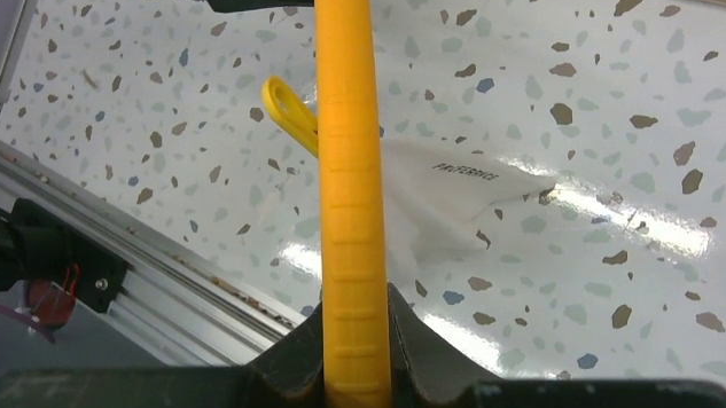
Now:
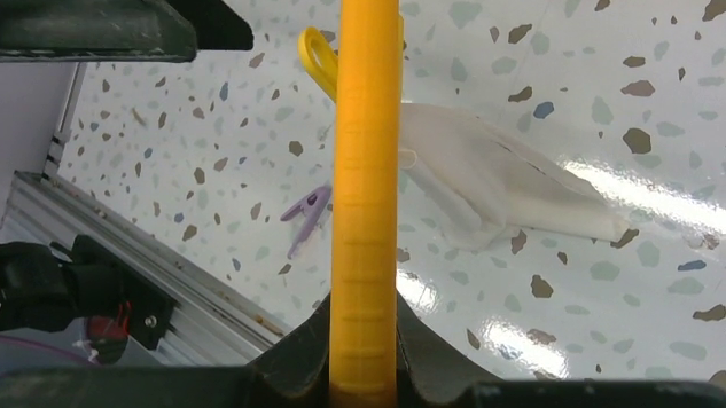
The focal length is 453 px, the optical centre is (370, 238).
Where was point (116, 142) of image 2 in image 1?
[64, 104]
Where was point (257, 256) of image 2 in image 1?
[215, 217]
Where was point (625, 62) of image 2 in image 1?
[553, 47]
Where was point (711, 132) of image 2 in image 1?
[619, 108]
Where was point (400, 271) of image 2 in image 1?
hidden
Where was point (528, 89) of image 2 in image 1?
[472, 67]
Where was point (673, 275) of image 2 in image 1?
[588, 227]
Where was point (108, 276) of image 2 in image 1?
[55, 239]
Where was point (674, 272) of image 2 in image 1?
[589, 224]
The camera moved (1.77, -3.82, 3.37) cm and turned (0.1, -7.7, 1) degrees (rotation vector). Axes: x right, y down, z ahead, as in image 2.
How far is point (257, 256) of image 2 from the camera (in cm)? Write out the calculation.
In image 1: (215, 217)
Lens distortion: small
Corrected for the turn = (215, 217) rotated by (-0.1, 7.7, -1) degrees = (280, 221)
Parallax in y = 221 - 256 = -35 px
Pixels from centre = 221 - 238 = -17 px
Depth = (focal length × move down - pixels from centre × move ahead) / parallax = (453 × (-3.82) - (-17) × 3.37) / (-35) = (-1730.46 - (-57.29)) / (-35) = -1673.17 / (-35) = 47.8 cm
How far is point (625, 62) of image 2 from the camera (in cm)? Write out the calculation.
In image 1: (553, 47)
Lens distortion: small
Corrected for the turn = (553, 47) rotated by (-0.1, 7.7, -1) degrees = (624, 31)
Parallax in y = 31 - 62 = -31 px
Pixels from centre = 31 - 238 = -207 px
Depth = (focal length × move down - pixels from centre × move ahead) / parallax = (453 × (-3.82) - (-207) × 3.37) / (-31) = (-1730.46 - (-697.59)) / (-31) = -1032.87 / (-31) = 33.3 cm
